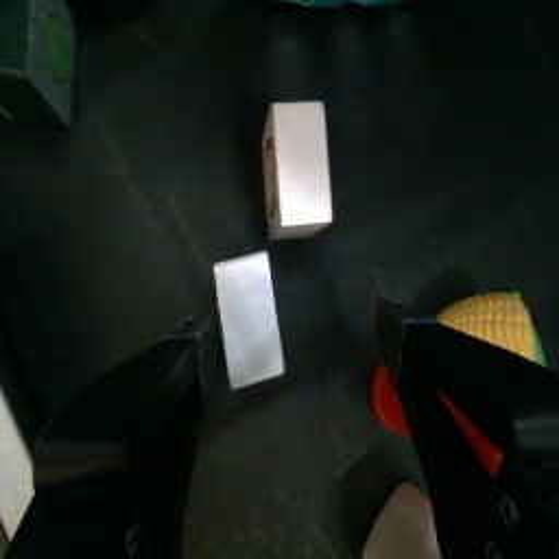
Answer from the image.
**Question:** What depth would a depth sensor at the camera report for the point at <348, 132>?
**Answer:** about 17.7 centimetres

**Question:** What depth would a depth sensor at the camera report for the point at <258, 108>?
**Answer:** about 17.0 centimetres

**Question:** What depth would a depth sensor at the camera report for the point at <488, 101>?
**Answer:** about 19.1 centimetres

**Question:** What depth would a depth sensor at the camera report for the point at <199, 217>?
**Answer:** about 16.3 centimetres

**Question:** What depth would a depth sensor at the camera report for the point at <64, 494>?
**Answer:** about 7.0 centimetres

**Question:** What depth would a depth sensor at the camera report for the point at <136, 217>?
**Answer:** about 15.8 centimetres

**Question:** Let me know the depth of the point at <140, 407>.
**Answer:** about 7.9 centimetres

